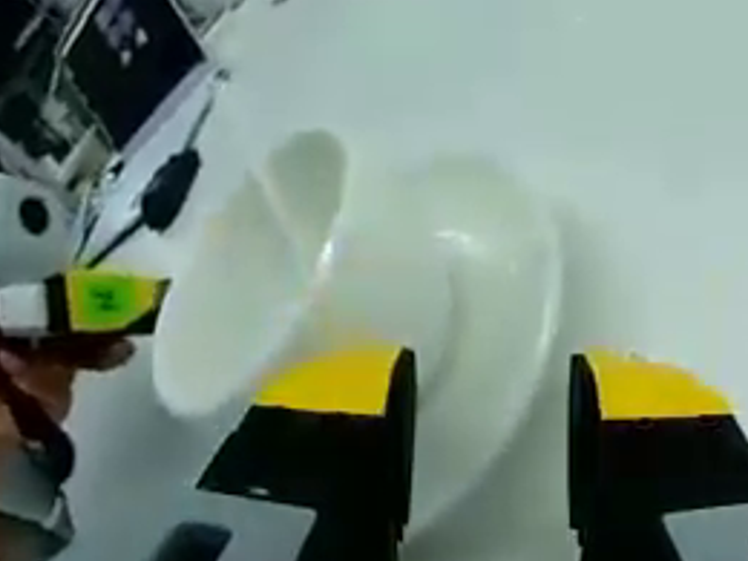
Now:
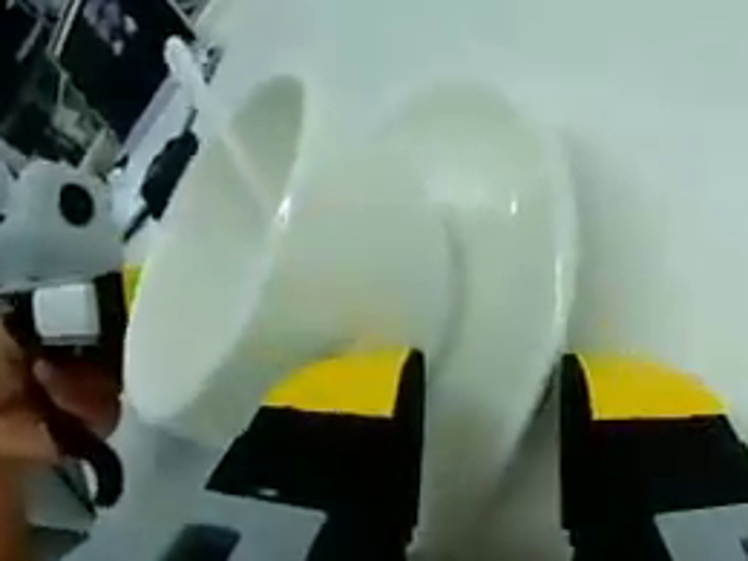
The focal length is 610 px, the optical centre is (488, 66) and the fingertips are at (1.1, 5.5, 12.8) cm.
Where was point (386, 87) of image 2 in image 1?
[394, 138]
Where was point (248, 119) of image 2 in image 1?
[289, 160]
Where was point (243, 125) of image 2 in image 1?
[284, 164]
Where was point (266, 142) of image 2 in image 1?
[298, 187]
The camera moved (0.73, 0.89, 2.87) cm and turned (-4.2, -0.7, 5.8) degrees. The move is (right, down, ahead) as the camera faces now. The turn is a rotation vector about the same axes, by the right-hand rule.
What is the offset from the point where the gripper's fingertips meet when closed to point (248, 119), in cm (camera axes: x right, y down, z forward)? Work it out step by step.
In image 1: (289, 160)
Lens distortion: small
Corrected for the turn = (289, 160) rotated by (4.2, 0.7, -5.8) degrees = (307, 133)
Disparity in x = 307 - 248 = 59 px
Pixels from centre = 307 - 488 = -181 px
Depth = (focal length * move right - pixels from centre * move ahead) / disparity = (610 * 0.73 - (-181) * 2.87) / 59 = (445.3 - (-519.47)) / 59 = 964.77 / 59 = 16.4 cm
Right of the camera: about -6.8 cm
Down from the camera: about 1.5 cm
From the fingertips = (right, down, depth) - fingertips = (-6.8, 1.5, 16.4) - (1.1, 5.5, 12.8) = (-7.9, -4.0, 3.6) cm
Between the fingers? no
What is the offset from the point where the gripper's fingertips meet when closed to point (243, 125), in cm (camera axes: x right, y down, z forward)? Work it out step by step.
In image 1: (284, 164)
Lens distortion: large, but it mostly cancels out here
Corrected for the turn = (284, 164) rotated by (4.2, 0.7, -5.8) degrees = (303, 138)
Disparity in x = 303 - 243 = 60 px
Pixels from centre = 303 - 488 = -185 px
Depth = (focal length * move right - pixels from centre * move ahead) / disparity = (610 * 0.73 - (-185) * 2.87) / 60 = (445.3 - (-530.95)) / 60 = 976.25 / 60 = 16.3 cm
Right of the camera: about -7.0 cm
Down from the camera: about 1.7 cm
From the fingertips = (right, down, depth) - fingertips = (-7.0, 1.7, 16.3) - (1.1, 5.5, 12.8) = (-8.1, -3.8, 3.5) cm
Between the fingers? no
